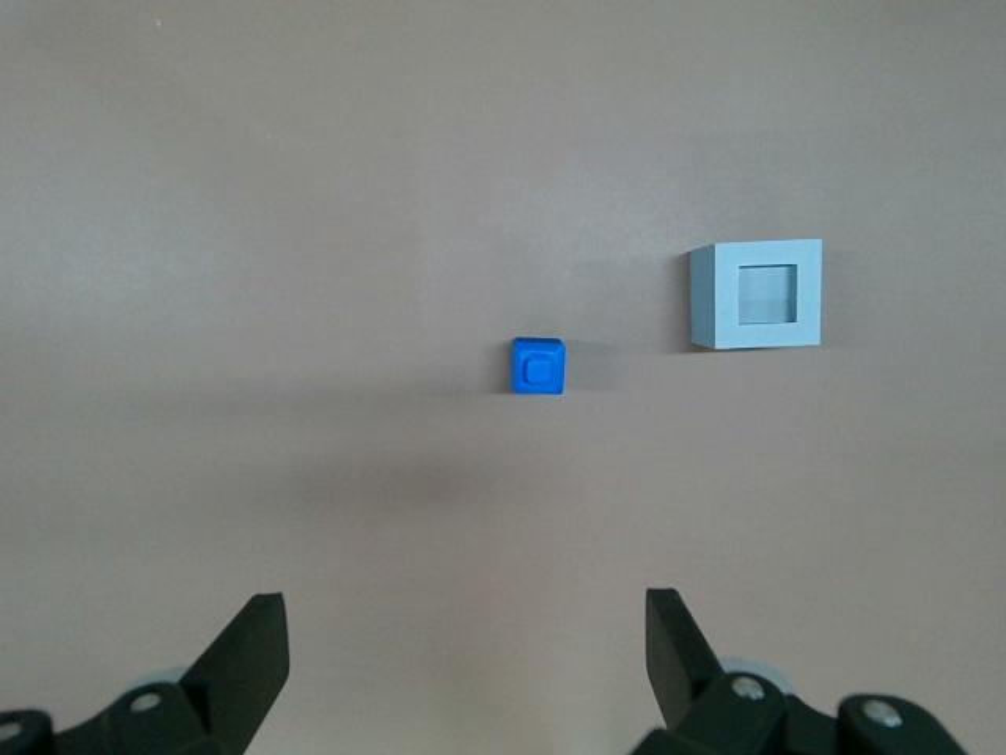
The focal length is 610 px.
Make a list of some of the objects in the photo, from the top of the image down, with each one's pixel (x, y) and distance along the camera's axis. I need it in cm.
light blue box: [758, 293]; 52.6 cm
blue cube: [538, 364]; 52.9 cm

